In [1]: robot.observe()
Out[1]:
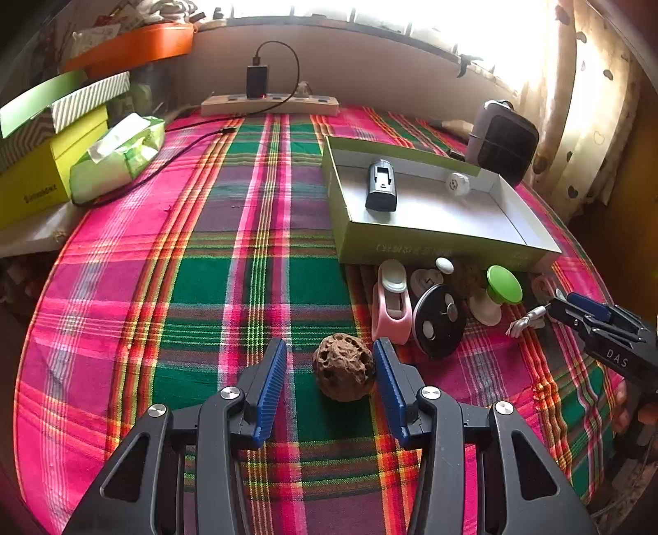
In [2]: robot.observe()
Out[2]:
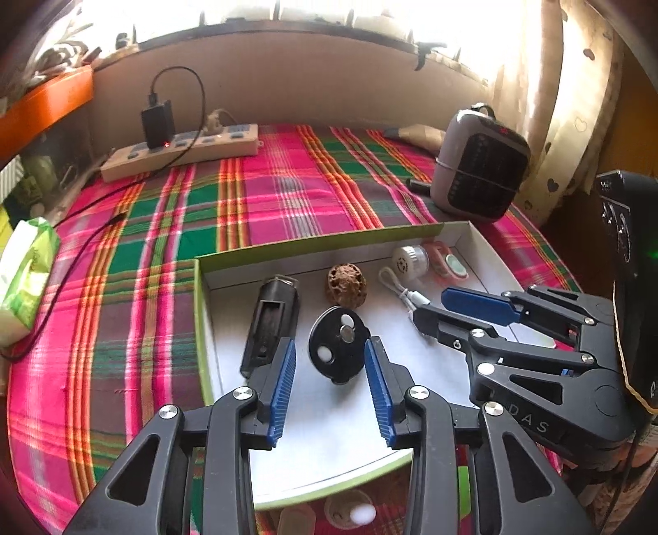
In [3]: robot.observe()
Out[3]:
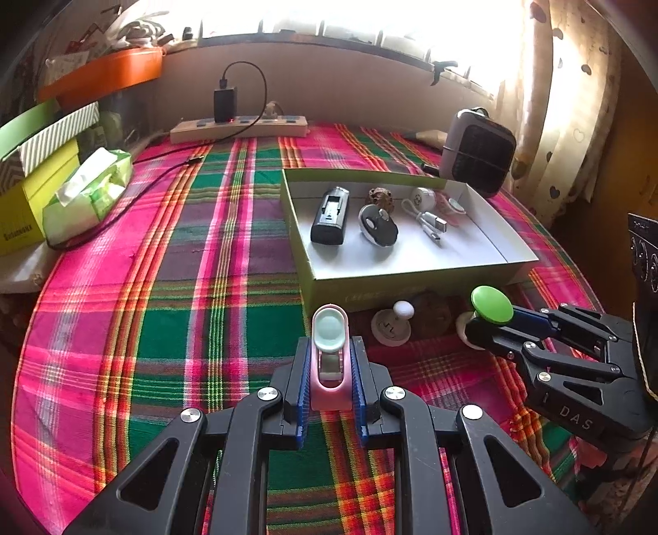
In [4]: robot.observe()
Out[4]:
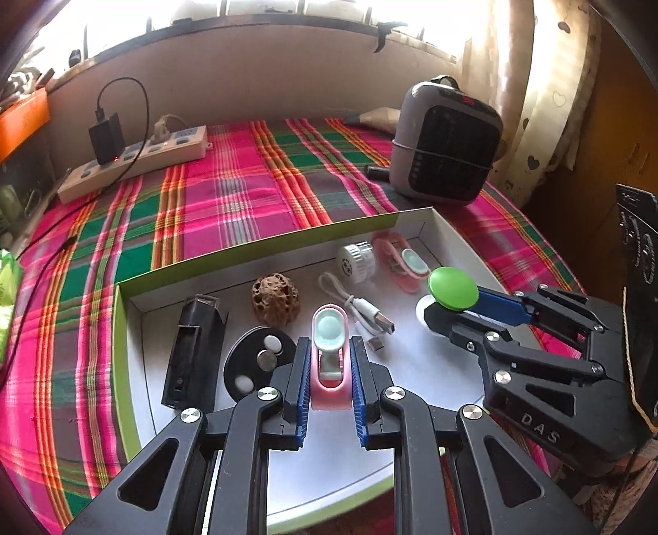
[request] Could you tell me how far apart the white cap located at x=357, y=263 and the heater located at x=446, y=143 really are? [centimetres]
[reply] around 16 centimetres
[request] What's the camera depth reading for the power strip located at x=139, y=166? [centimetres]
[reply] around 24 centimetres
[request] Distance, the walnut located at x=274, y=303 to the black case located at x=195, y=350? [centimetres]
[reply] around 5 centimetres
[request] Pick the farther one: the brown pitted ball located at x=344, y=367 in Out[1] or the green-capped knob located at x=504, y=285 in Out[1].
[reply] the green-capped knob
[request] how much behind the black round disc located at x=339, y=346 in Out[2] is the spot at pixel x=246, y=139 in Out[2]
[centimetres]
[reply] around 16 centimetres
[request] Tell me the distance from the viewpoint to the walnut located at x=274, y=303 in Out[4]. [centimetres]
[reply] around 13 centimetres
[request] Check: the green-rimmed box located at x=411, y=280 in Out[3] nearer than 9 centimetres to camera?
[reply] no
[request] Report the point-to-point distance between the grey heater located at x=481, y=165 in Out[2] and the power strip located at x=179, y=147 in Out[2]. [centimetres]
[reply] around 38 centimetres
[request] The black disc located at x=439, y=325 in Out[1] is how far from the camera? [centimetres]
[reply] around 13 centimetres
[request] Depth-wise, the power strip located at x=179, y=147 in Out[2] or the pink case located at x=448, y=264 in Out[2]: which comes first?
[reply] the pink case
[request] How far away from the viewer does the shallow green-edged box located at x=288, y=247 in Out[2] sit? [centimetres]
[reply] around 17 centimetres
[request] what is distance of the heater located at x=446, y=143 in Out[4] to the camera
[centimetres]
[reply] around 20 centimetres
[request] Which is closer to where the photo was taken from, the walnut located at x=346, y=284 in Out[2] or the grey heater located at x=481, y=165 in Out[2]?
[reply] the walnut
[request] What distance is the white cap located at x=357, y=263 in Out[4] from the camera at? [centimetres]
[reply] around 16 centimetres
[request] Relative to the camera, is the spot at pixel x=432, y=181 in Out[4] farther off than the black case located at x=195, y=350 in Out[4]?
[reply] yes
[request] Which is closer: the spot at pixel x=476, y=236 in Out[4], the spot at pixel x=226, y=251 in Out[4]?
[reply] the spot at pixel x=226, y=251 in Out[4]
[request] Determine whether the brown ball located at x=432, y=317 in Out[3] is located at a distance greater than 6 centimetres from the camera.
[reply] yes
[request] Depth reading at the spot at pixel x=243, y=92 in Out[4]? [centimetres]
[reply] around 35 centimetres
